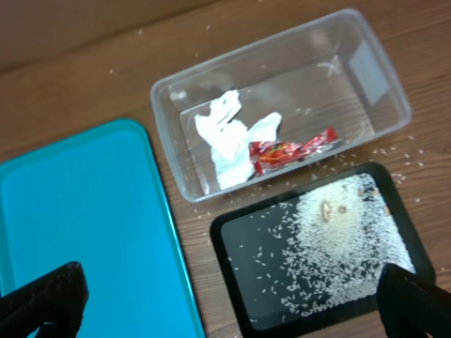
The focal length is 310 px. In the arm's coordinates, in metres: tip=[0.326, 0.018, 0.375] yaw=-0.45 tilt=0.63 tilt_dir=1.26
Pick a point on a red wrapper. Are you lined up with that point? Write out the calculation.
Red wrapper: at (294, 148)
Going straight down, the gripper lands at: (257, 237)
Offset right in the image ≈ 0.059 m
Offset up in the image ≈ 0.134 m
Image right, in the arm's axes = (cos(yaw), sin(yaw)) = (cos(-0.45), sin(-0.45)) = (0.900, -0.435)
Image up, in the arm's axes = (-sin(yaw), cos(yaw)) = (0.435, 0.900)
Move = offset right · image right + offset up · image up = 0.059 · (0.900, -0.435) + 0.134 · (0.435, 0.900) = (0.111, 0.095) m
New position = tip + move = (0.326, 0.018) + (0.111, 0.095) = (0.437, 0.113) m
Length of the move = √(0.111² + 0.095²) = 0.146 m
Lined up (within 0.02 m)? 0.146 ≥ 0.02, so no
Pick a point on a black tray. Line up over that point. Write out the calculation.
Black tray: at (247, 253)
Going straight down, the gripper lands at: (257, 237)
Offset right in the image ≈ -0.015 m
Offset up in the image ≈ -0.025 m
Image right, in the arm's axes = (cos(yaw), sin(yaw)) = (cos(-0.45), sin(-0.45)) = (0.900, -0.435)
Image up, in the arm's axes = (-sin(yaw), cos(yaw)) = (0.435, 0.900)
Move = offset right · image right + offset up · image up = -0.015 · (0.900, -0.435) + (-0.025) · (0.435, 0.900) = (-0.024, -0.016) m
New position = tip + move = (0.326, 0.018) + (-0.024, -0.016) = (0.302, 0.002) m
Length of the move = √((-0.024)² + (-0.016)²) = 0.029 m
Lined up before the move (within 0.02 m)? 0.029 ≥ 0.02, so no
